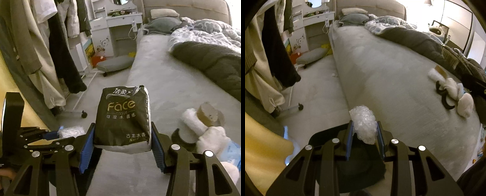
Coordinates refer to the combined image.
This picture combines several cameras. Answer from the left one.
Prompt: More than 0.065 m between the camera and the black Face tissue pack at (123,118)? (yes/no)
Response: Yes

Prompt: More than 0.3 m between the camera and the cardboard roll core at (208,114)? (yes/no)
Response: No

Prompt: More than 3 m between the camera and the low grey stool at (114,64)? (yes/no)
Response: No

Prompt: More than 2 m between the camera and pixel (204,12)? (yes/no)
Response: No

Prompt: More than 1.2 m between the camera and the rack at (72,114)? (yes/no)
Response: No

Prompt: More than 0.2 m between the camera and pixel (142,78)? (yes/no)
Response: Yes

